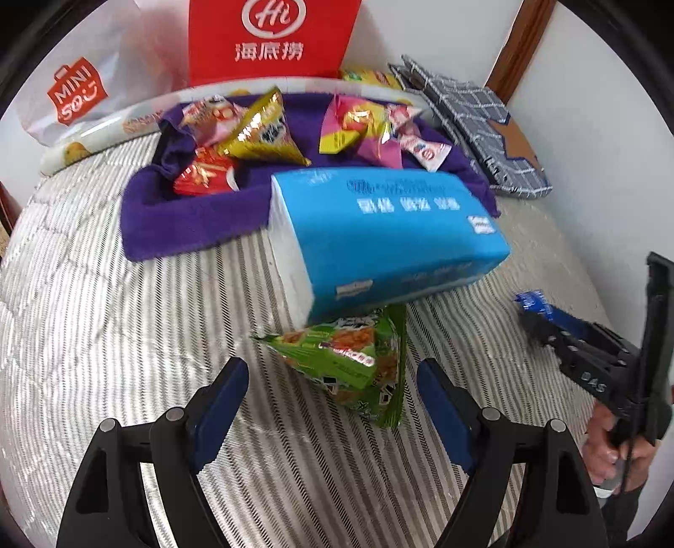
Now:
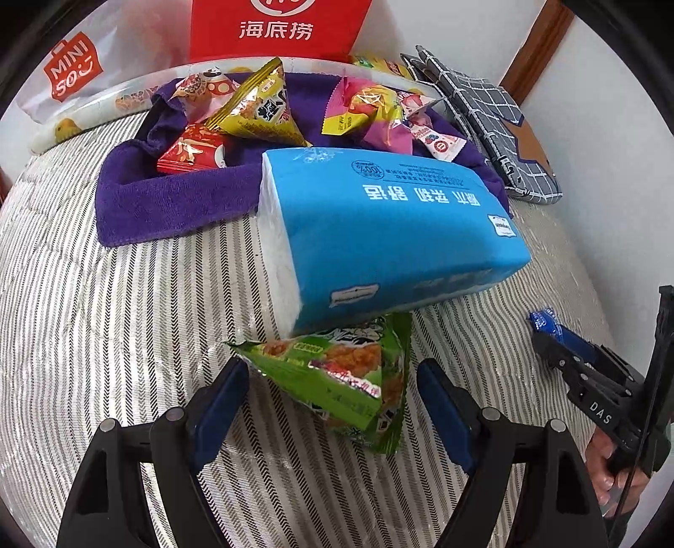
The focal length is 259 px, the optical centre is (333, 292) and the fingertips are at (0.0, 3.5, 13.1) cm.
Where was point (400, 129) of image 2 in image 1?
[389, 143]
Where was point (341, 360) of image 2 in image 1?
[343, 340]
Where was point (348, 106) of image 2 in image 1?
[341, 124]
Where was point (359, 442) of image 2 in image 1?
[366, 416]
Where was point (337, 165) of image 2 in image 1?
[334, 184]
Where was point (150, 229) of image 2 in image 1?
[173, 245]
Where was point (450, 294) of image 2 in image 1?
[438, 287]
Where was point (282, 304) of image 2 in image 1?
[296, 302]
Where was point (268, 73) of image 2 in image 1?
[267, 100]
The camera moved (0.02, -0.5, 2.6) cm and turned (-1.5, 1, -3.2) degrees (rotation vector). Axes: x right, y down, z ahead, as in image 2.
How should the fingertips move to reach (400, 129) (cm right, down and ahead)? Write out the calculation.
Match in image 1: (389, 143)
Lens distortion: too large to triangulate
Depth by eye ≈ 19.2 cm
Right of the camera ≈ 6.0 cm
Down from the camera ≈ -14.5 cm
Offset = (right, down, depth) − fingertips = (6.0, -14.5, 19.2) − (0.0, 3.5, 13.1) = (6.0, -18.0, 6.1) cm
Between the fingers? no
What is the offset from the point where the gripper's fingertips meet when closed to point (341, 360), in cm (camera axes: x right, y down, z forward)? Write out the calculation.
Match in image 1: (343, 340)
Lens distortion: small
Corrected for the turn = (343, 340) rotated by (1.5, -1, 3.2) degrees = (336, 333)
Shift in y = 333 − 360 = -27 px
Pixels from centre = 333 − 292 = 41 px
Depth = (focal length × move down − pixels from centre × move ahead) / shift = (259 × (-0.5) − 41 × 2.6) / (-27) = (-129.5 − 106.6) / (-27) = -236.1 / (-27) = 8.7 cm
Right of the camera = (x − centre x) × depth / focal length = (341 − 333) × 8.7 / 259 = 0.3 cm
Down from the camera = (y − centre y) × depth / focal length = (360 − 292) × 8.7 / 259 = 2.3 cm
Offset = (right, down, depth) − fingertips = (0.3, 2.3, 8.7) − (0.0, 3.5, 13.1) = (0.3, -1.2, -4.4) cm
Between the fingers? no
